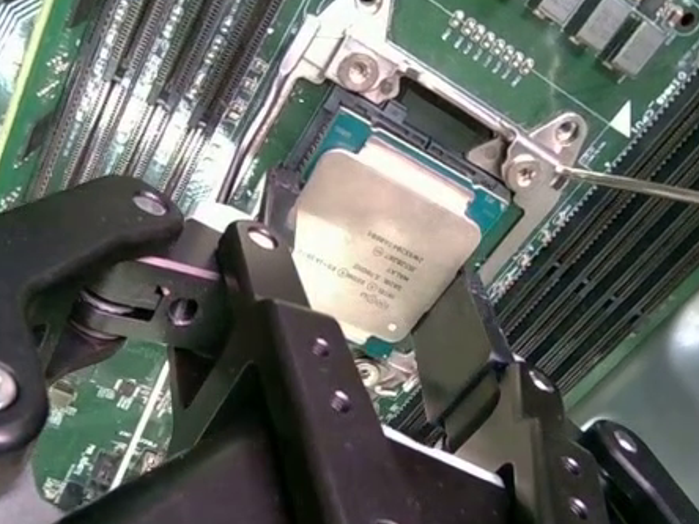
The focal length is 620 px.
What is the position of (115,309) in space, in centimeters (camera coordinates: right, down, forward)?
(-3.9, 0.8, 10.0)

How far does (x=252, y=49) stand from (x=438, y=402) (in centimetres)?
8.7

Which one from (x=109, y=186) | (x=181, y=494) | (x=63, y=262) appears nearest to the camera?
(x=181, y=494)

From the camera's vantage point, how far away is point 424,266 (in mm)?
153

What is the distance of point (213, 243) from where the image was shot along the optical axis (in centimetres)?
11.4

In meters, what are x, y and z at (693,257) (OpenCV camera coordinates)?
(0.090, -0.001, 0.168)

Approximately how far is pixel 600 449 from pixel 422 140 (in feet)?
0.252

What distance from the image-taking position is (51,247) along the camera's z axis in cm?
8.2

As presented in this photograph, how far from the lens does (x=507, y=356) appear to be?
0.128m

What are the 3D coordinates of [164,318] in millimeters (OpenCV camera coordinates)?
(-31, 10, 103)

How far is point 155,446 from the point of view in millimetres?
195

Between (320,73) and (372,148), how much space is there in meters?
0.020

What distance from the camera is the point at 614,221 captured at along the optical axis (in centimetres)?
16.3

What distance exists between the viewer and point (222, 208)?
0.128 metres

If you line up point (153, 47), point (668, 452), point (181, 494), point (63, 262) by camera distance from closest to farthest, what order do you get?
point (181, 494), point (63, 262), point (153, 47), point (668, 452)

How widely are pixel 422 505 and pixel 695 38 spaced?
0.123 m

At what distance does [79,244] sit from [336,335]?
0.126ft

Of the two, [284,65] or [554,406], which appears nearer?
[554,406]

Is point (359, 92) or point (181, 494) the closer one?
point (181, 494)

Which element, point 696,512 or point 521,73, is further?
point 521,73

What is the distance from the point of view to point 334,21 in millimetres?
135

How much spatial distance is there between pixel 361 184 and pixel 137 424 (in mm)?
109

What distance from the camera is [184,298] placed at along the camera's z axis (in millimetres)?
103
